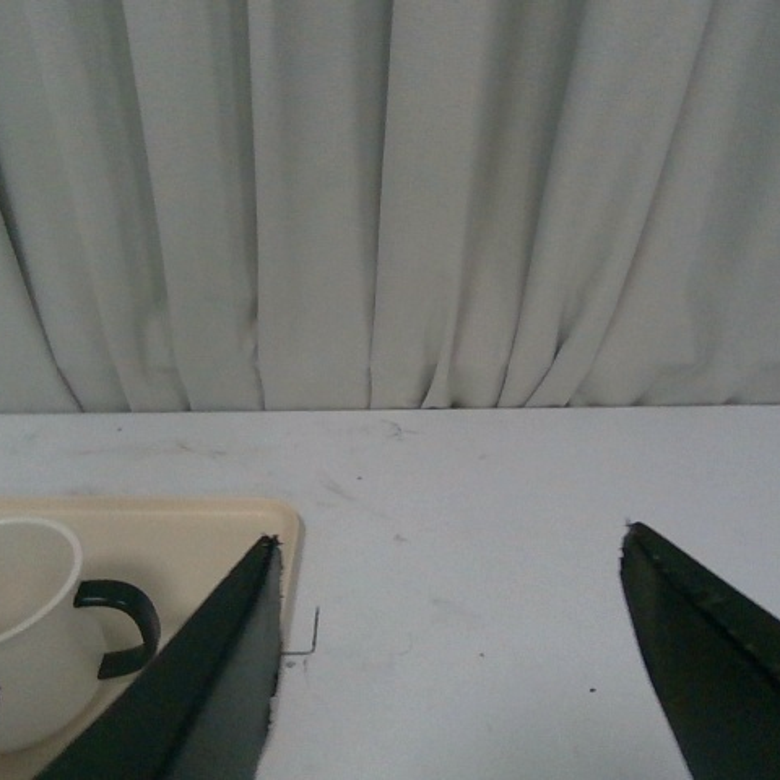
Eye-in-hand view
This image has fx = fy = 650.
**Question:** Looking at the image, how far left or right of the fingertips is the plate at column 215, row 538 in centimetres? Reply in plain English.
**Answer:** Probably 12.4 cm to the left.

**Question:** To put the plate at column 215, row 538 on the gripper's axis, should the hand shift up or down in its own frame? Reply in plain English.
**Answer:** You'd move down.

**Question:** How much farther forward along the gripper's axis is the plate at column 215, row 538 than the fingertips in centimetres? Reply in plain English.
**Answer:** Still 28.9 cm.

